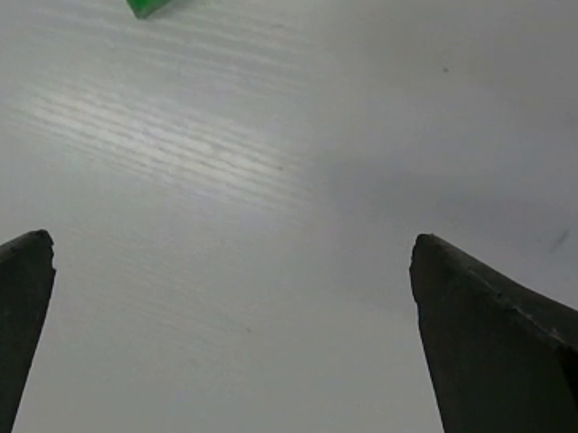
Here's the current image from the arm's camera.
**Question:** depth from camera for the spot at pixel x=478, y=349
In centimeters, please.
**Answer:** Approximately 10.8 centimetres

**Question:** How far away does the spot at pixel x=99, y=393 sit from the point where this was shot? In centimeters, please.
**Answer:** Approximately 33.1 centimetres

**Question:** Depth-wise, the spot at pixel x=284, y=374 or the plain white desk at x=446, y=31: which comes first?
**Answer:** The plain white desk at x=446, y=31

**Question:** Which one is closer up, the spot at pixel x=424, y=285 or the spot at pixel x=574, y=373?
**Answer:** The spot at pixel x=574, y=373

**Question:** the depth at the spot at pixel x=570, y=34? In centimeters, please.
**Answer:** Approximately 21.6 centimetres

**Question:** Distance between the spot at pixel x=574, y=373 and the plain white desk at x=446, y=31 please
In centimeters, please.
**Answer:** Approximately 17.3 centimetres

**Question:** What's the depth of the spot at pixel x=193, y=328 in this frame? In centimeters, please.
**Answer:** Approximately 30.1 centimetres

